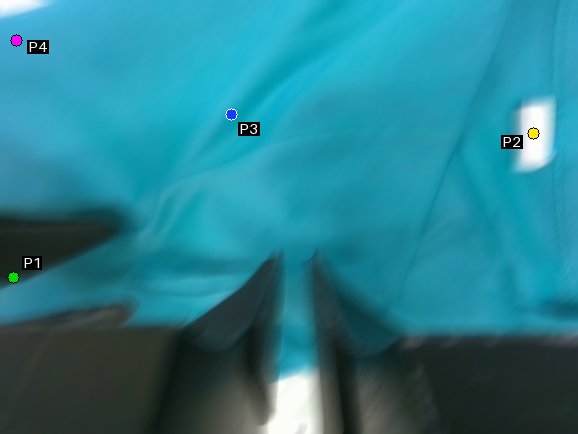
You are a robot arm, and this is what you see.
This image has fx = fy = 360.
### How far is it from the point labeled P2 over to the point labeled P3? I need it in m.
0.132

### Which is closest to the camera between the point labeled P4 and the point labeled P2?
point labeled P2

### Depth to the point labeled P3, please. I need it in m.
0.173

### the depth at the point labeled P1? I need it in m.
0.196

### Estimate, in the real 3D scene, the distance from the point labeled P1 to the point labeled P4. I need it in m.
0.134

